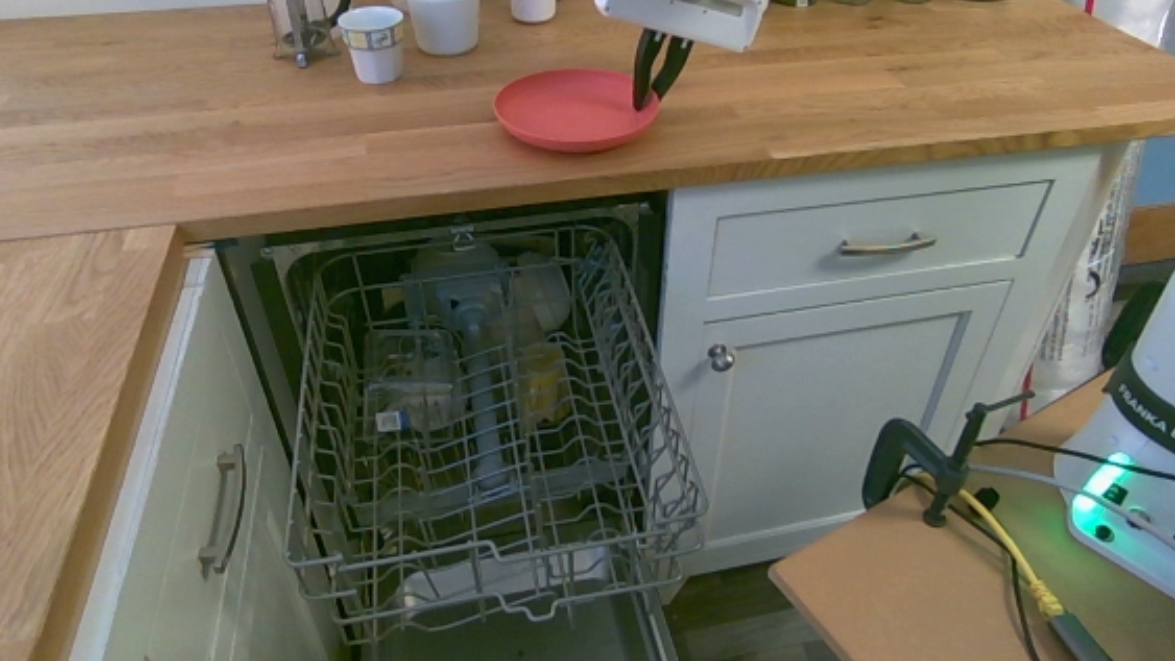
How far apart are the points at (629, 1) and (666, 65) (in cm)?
10.5
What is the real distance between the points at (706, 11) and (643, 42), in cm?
7.8
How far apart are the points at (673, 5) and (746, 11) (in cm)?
9.3
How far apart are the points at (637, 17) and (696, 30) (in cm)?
7.5
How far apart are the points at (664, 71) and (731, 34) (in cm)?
8.8
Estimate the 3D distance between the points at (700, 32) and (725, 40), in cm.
3.6
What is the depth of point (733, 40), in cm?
96.1
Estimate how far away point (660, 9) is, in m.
0.913
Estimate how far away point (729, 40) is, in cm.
96.0
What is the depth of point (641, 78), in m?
0.963
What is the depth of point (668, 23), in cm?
92.5
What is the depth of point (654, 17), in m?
0.916
